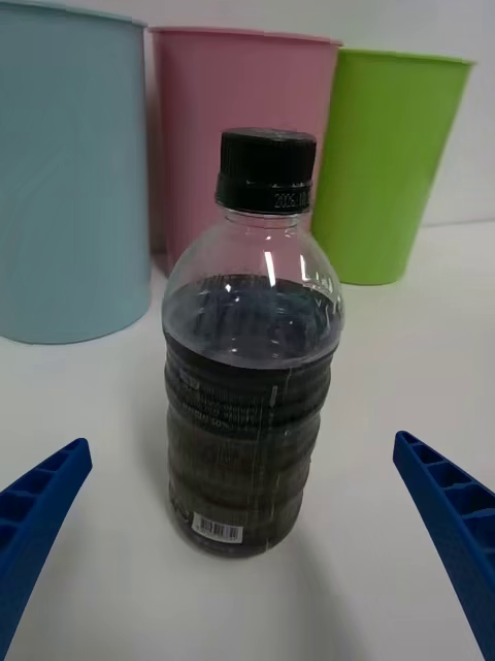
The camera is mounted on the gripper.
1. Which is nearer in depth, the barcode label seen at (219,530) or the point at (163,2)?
the barcode label seen at (219,530)
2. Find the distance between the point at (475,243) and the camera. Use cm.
62.1 cm
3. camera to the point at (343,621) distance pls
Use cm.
17.1 cm
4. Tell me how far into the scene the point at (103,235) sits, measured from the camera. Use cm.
30.6 cm
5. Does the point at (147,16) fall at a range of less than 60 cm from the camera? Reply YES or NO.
YES
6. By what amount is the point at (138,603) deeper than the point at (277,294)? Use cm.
4.6 cm
